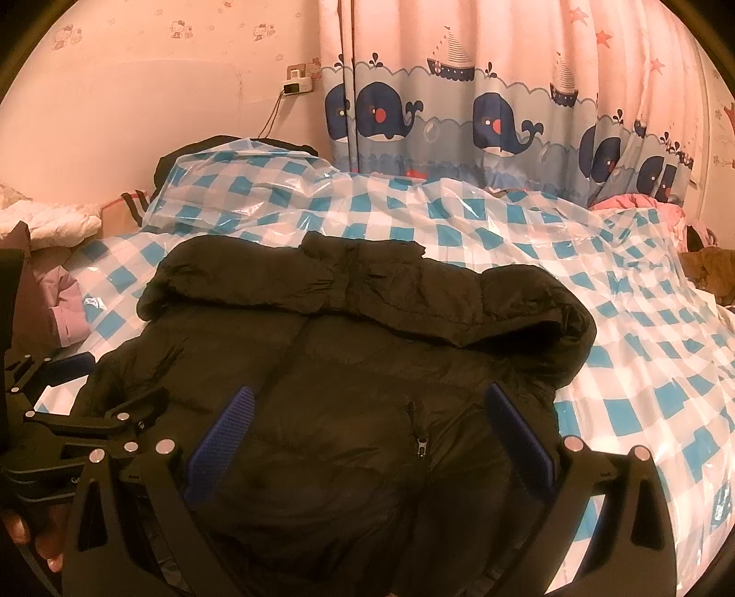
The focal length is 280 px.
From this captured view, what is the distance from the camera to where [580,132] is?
64.5 cm

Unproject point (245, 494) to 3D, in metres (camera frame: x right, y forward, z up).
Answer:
(-0.093, 0.166, -0.142)

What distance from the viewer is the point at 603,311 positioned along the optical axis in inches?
15.63

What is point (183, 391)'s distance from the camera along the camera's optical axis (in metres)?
0.238

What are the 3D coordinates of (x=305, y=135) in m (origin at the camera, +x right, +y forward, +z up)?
(-0.275, 1.057, 0.752)

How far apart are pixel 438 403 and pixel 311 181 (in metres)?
0.665

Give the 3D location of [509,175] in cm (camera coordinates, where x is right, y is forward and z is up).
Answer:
(49.3, 82.4, 46.0)

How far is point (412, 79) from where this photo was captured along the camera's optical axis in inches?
29.13

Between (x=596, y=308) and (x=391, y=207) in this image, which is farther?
(x=391, y=207)

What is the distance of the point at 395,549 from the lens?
0.137m

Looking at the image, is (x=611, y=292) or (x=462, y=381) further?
(x=611, y=292)

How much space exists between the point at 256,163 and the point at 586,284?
0.873 m

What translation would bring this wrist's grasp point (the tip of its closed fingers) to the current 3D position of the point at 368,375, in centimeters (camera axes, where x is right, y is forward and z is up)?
(-0.1, 15.0, -3.2)

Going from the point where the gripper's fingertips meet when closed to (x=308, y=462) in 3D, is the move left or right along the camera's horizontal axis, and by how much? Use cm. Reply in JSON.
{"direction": "left", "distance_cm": 4.9}

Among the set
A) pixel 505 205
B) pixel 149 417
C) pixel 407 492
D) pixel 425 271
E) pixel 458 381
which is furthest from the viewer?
pixel 505 205

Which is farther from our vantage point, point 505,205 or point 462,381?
point 505,205

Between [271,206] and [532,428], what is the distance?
2.381ft

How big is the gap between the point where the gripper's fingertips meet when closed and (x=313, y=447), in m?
0.120

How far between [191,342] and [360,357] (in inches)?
8.24

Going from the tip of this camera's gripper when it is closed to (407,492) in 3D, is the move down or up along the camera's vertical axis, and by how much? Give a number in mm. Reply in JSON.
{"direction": "down", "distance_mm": 106}

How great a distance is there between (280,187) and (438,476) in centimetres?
70.6

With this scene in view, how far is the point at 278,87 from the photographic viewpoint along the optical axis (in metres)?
0.944

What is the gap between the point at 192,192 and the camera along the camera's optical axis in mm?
584

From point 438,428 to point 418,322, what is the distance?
14.2 centimetres

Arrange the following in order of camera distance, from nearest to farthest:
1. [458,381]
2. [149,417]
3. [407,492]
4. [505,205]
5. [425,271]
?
[149,417], [407,492], [458,381], [425,271], [505,205]

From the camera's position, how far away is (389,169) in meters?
0.983

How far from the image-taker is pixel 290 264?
1.381 ft
